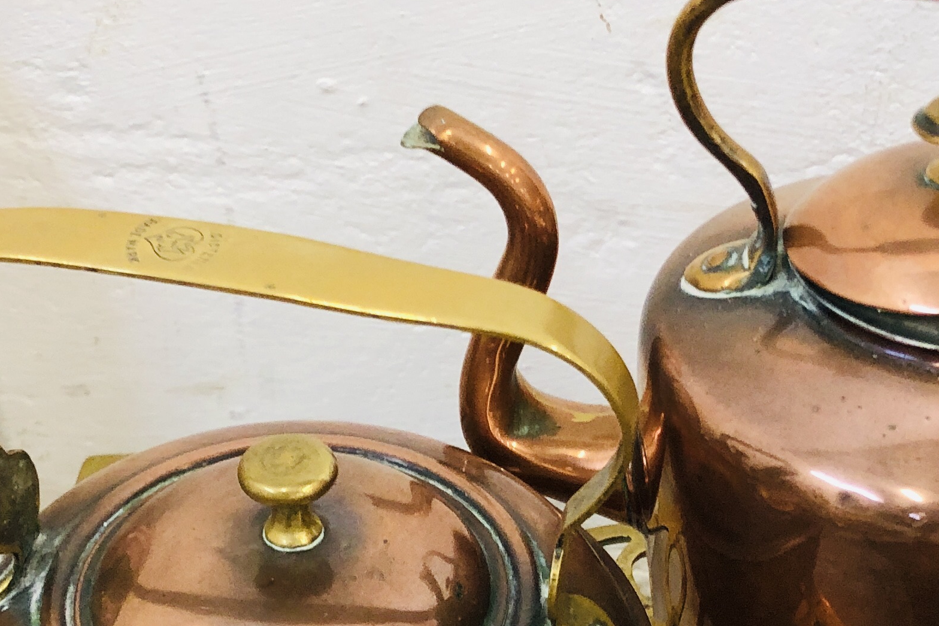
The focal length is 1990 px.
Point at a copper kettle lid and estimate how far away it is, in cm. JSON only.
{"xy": [291, 597], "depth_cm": 47.2}
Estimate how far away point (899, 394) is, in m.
0.489
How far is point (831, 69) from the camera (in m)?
0.647
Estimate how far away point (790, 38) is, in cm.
64.1
